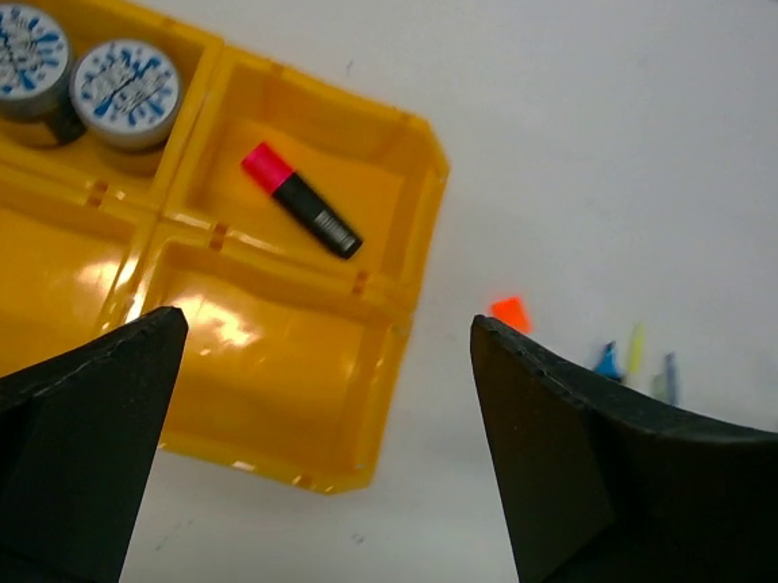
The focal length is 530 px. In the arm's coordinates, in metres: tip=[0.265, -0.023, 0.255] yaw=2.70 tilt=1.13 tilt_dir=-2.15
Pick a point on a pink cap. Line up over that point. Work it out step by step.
Pink cap: pixel (269, 170)
Spot straight below the gripper: (244, 359)
Gap right in the picture: about 0.010 m
Gap up in the picture: about 0.133 m
Picture right, in the arm's axes = (cos(yaw), sin(yaw)) = (cos(2.70), sin(2.70)) = (-0.904, 0.427)
Picture up, in the arm's axes = (-sin(yaw), cos(yaw)) = (-0.427, -0.904)
Move = gap right * picture right + gap up * picture up = 0.010 * (-0.904, 0.427) + 0.133 * (-0.427, -0.904) = (-0.066, -0.116) m
New position = tip + move = (0.265, -0.023) + (-0.066, -0.116) = (0.199, -0.139) m
Length of the move = sqrt((-0.066)^2 + (-0.116)^2) = 0.133 m
Lined up already (within 0.02 m)? 0.133 >= 0.02, so no
